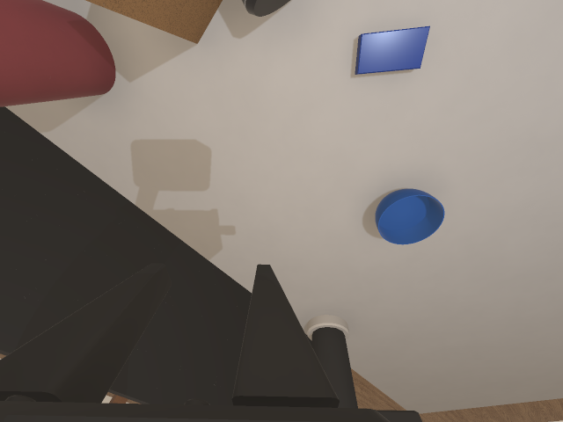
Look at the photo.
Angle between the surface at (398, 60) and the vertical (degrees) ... 90°
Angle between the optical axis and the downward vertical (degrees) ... 33°
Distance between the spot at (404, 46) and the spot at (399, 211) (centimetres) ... 18.1 centimetres
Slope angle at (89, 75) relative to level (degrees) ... 87°
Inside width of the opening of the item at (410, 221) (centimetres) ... 7.3 centimetres
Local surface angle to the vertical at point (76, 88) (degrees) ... 3°
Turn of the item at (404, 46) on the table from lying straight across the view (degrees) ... 4°
